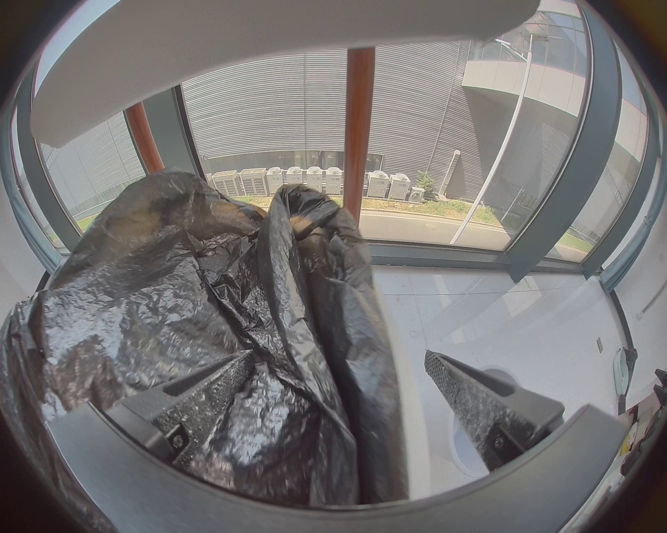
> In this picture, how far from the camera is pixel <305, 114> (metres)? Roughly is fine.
0.40 m
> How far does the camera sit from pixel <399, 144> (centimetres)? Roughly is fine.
46 cm
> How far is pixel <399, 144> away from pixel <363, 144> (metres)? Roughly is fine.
0.40 m
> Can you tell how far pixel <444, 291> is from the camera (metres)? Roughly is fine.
0.67 m
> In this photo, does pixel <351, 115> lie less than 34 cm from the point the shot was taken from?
yes
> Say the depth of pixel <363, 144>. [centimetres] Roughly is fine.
18 cm
